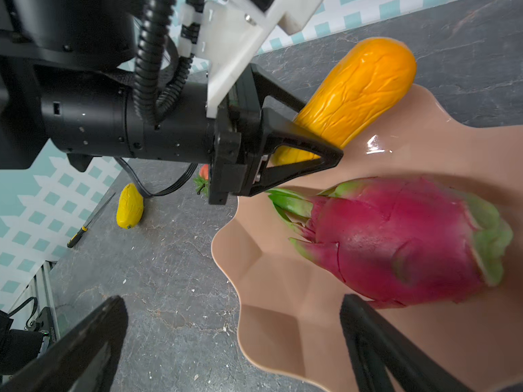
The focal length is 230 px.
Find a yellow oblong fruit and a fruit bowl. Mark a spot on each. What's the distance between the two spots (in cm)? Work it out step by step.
Yellow oblong fruit: pixel (368, 82), depth ≈ 15.8 cm
Fruit bowl: pixel (492, 338), depth ≈ 12.4 cm
Difference in the image plane ≈ 15.3 cm
Depth difference = 15.8 − 12.4 = 3.4 cm
Straight-line distance = √(difference in the image plane² + depth difference²) = √(15.3² + 3.4²) = 15.7 cm
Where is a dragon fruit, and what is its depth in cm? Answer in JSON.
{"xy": [411, 239], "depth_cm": 13.5}
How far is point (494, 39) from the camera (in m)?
0.256
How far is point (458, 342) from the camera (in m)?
0.134
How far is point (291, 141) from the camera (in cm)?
16.1
